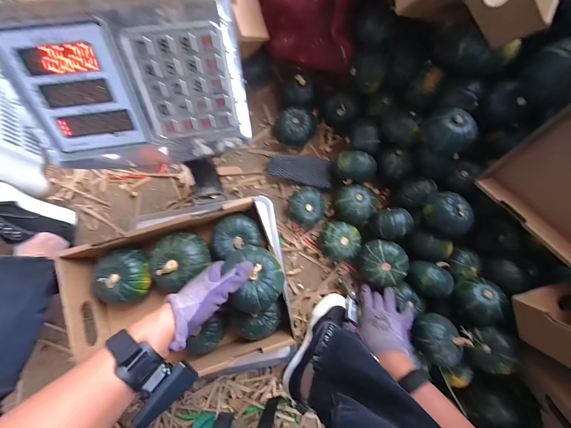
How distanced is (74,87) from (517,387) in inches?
35.69

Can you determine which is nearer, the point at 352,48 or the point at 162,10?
the point at 162,10

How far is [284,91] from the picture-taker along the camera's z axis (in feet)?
1.98

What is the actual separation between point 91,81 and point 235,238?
0.28 m

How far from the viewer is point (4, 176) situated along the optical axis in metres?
0.50

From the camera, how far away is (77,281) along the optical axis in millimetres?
421

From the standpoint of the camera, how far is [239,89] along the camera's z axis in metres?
0.29

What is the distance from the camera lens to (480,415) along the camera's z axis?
1.621ft

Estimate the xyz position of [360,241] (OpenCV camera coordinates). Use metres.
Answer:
(0.171, 0.063, 0.558)

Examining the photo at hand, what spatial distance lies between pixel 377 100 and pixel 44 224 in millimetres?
775

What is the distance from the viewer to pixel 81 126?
0.935 ft

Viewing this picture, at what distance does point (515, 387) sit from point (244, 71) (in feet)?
3.04

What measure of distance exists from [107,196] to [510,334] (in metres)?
0.90

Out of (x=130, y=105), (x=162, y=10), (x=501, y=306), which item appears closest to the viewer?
(x=162, y=10)

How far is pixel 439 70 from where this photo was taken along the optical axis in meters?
0.49

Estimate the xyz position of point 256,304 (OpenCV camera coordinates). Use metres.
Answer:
(-0.043, 0.134, 0.362)

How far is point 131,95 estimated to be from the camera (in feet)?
0.89

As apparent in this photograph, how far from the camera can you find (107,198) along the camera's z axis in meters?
0.59

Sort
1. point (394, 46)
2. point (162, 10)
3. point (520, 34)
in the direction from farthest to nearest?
1. point (394, 46)
2. point (520, 34)
3. point (162, 10)

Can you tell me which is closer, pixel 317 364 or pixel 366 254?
pixel 317 364

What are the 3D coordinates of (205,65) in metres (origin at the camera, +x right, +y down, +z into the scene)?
(-0.087, -0.160, 0.265)

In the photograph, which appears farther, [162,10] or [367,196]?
[367,196]

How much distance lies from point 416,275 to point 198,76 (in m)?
0.54
